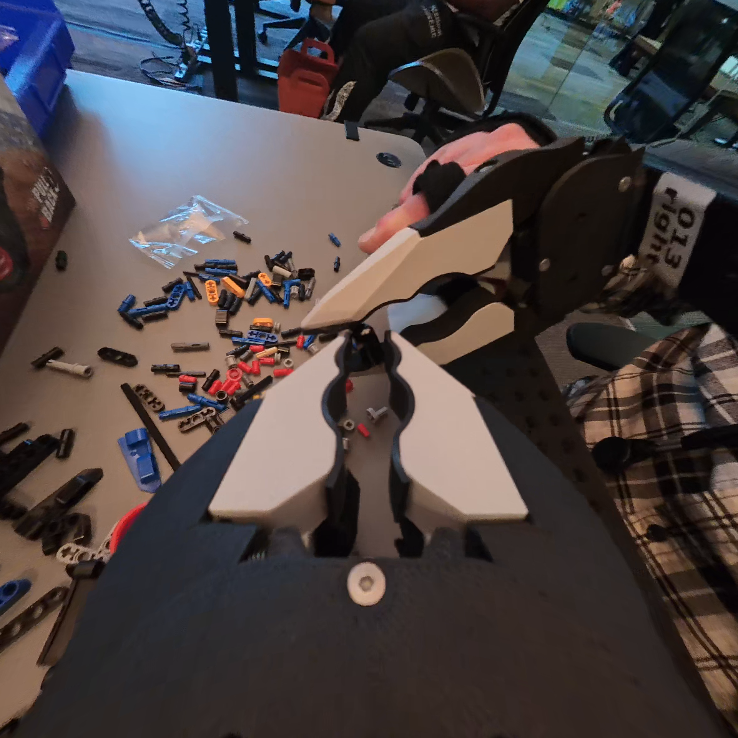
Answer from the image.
Which one's nearer, the grey table at (200, 160) or the empty plastic bag at (187, 231)?
=> the empty plastic bag
Which one's nearer, the point at (8, 487) or the plaid shirt at (659, 434)?
=> the point at (8, 487)
Which one's nearer, the point at (275, 53) or the point at (574, 39)?
=> the point at (275, 53)
Which one's nearer, the point at (241, 48) or the point at (670, 139)?
=> the point at (670, 139)
